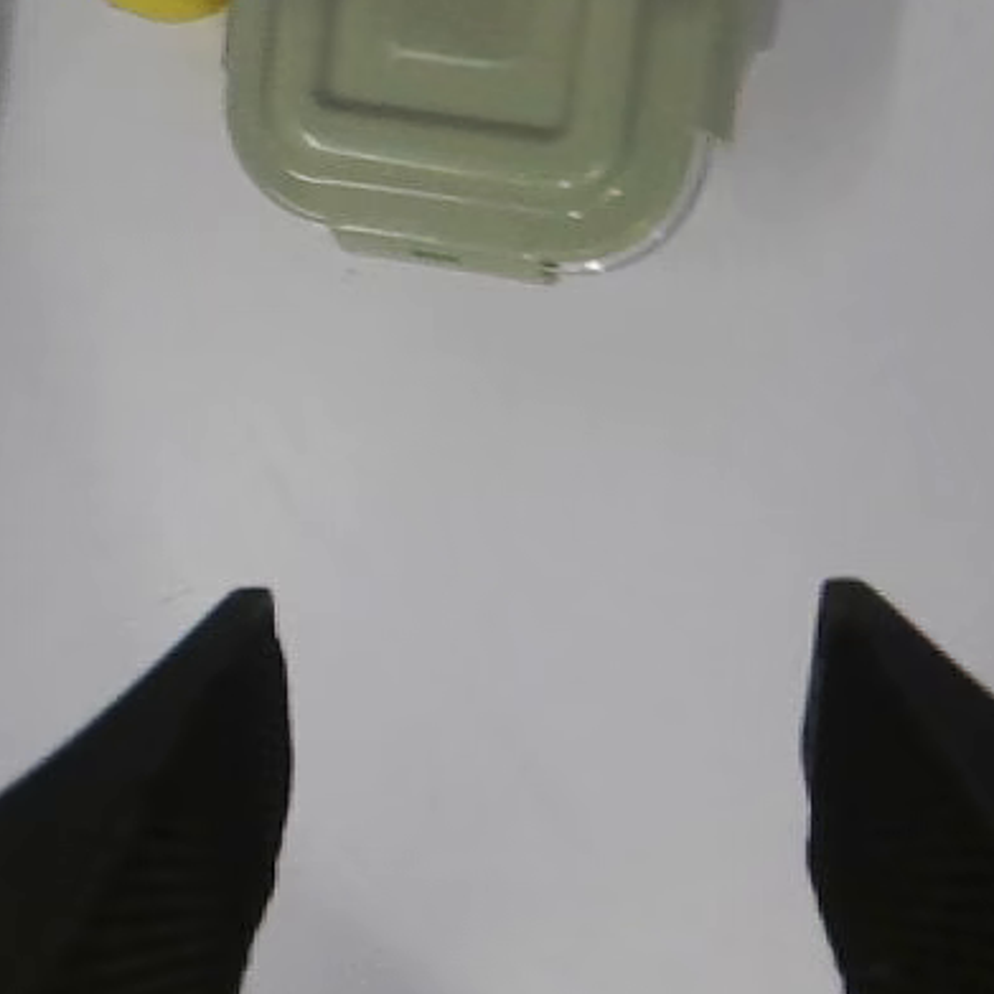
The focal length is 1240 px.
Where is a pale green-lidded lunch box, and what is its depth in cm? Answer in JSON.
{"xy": [489, 41], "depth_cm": 24.9}
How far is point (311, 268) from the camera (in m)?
0.323
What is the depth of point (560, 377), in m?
0.309
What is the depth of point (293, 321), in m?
0.325
